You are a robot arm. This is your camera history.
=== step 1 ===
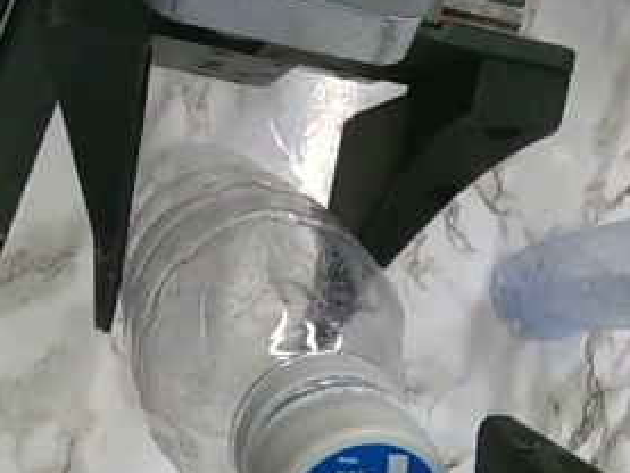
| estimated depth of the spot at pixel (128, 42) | 0.174m |
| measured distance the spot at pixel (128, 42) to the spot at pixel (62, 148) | 0.263m |
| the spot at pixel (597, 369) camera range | 0.470m |
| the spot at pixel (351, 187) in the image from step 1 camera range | 0.259m |
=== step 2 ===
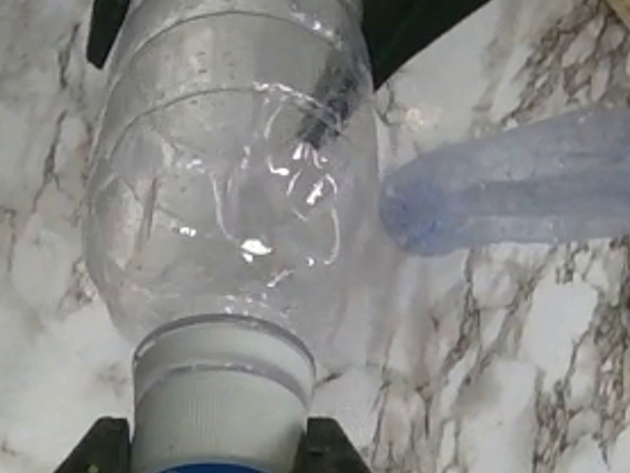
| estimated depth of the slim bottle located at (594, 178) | 0.330m |
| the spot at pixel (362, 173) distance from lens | 0.182m |
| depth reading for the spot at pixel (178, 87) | 0.173m |
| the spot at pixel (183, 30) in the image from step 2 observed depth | 0.184m |
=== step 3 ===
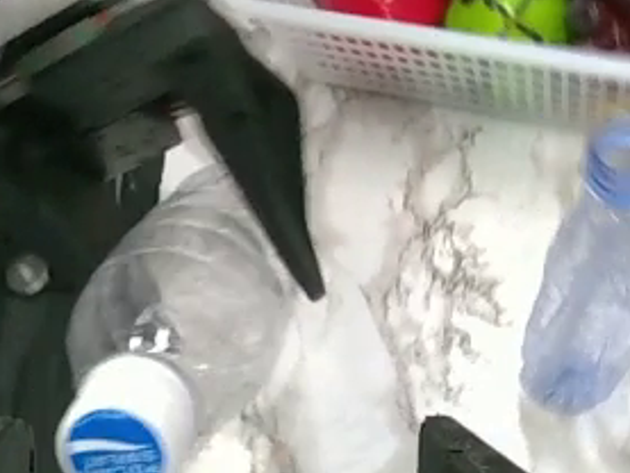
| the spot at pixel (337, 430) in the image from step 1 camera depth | 0.127m |
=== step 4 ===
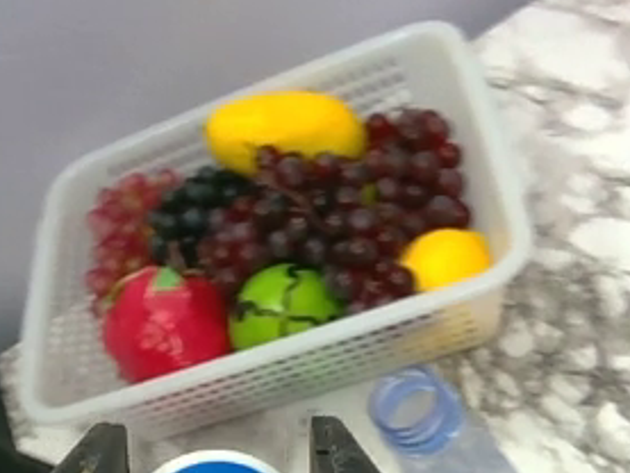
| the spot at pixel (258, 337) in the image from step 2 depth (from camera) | 0.144m |
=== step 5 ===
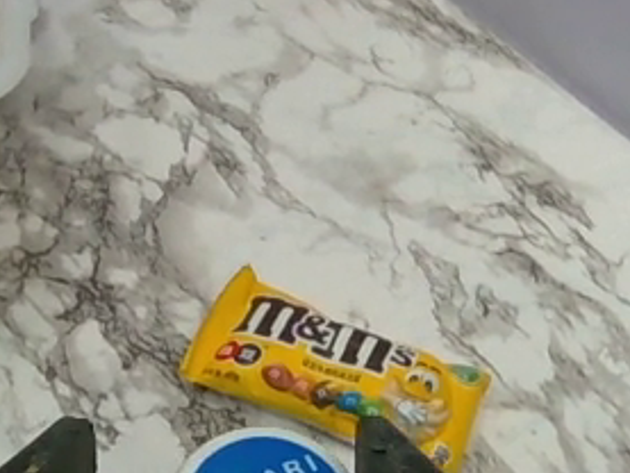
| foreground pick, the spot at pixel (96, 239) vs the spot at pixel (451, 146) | the spot at pixel (96, 239) |
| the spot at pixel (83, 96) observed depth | 0.519m |
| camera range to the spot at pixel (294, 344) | 0.384m |
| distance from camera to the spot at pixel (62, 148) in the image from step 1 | 0.424m |
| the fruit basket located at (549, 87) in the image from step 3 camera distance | 0.543m |
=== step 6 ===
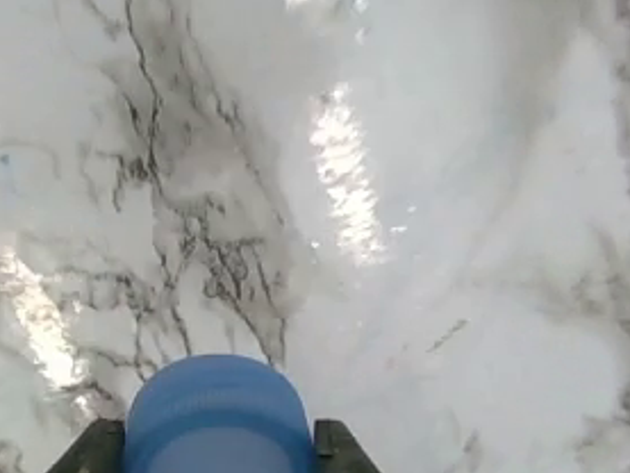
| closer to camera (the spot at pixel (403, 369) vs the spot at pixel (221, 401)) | the spot at pixel (221, 401) |
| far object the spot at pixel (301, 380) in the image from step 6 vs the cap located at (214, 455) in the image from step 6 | the spot at pixel (301, 380) in the image from step 6 |
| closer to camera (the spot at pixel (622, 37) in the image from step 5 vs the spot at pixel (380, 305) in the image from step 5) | the spot at pixel (380, 305) in the image from step 5 |
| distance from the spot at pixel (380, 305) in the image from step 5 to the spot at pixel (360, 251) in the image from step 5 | 0.036m |
